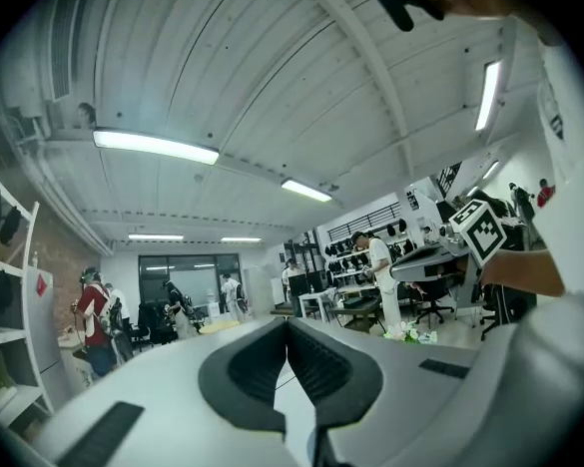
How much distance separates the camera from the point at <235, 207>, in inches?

It's roughly 124.5 in from the lens.

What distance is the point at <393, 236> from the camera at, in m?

The camera is 2.937 m from the point at <393, 236>.

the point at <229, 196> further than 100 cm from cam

yes

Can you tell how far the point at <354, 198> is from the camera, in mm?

It's about 4037 mm away.

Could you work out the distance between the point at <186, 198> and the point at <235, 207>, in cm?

It comes to 103.6 cm.

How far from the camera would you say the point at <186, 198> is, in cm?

238.0 cm from the camera.

